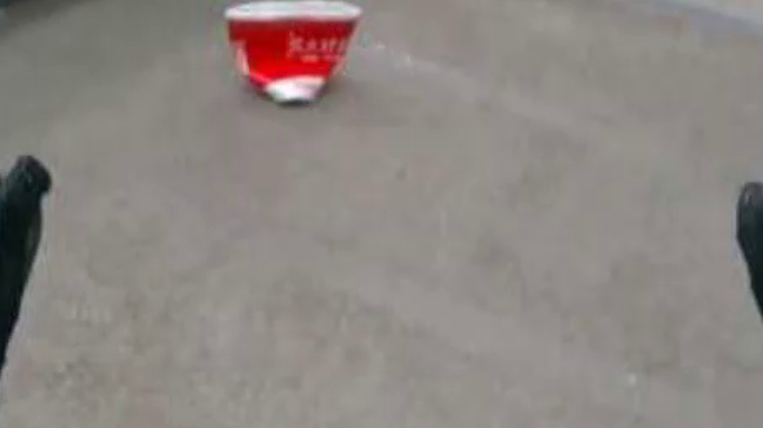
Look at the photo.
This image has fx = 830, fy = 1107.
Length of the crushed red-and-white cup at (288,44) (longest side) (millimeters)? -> 134 mm.
